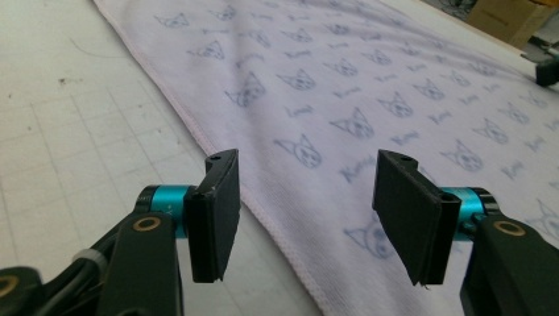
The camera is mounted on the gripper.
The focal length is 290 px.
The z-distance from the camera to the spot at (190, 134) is 17 cm.
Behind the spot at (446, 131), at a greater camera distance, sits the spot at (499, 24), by 191 cm.
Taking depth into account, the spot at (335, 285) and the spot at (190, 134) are 11 cm apart.
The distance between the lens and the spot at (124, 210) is 13 cm.
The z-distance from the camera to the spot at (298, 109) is 20 cm.
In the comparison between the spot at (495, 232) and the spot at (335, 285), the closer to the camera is the spot at (495, 232).
